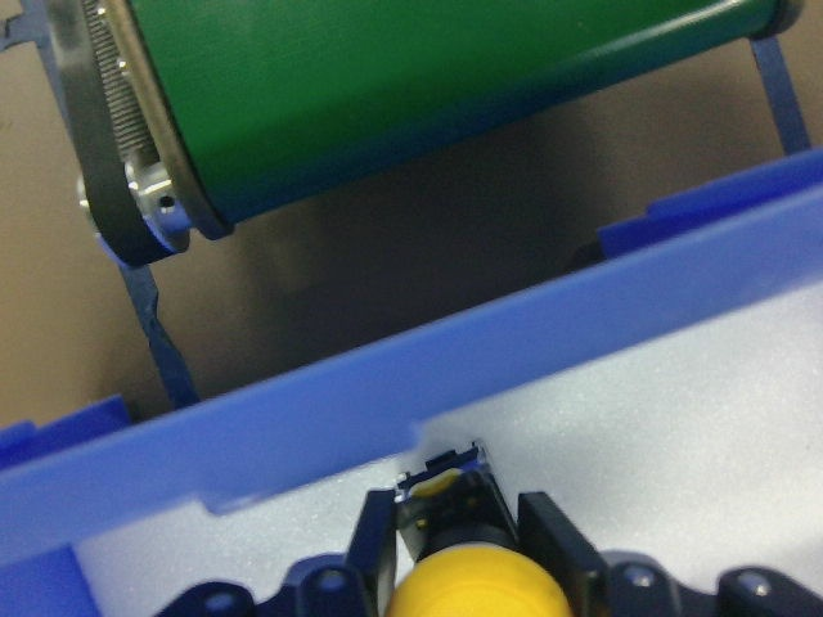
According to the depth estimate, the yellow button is 11 centimeters from the camera.
